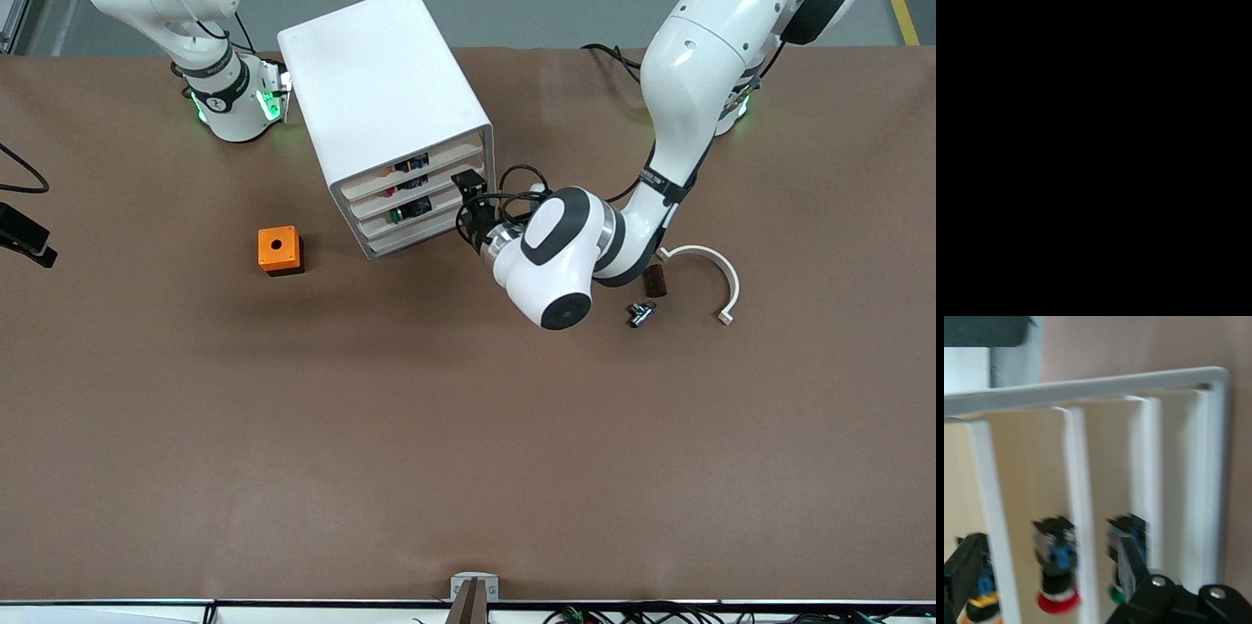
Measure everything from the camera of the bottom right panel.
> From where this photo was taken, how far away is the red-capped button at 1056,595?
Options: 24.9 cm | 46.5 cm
24.9 cm
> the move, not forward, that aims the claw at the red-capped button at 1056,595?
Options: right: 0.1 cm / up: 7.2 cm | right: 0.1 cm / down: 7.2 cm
right: 0.1 cm / down: 7.2 cm
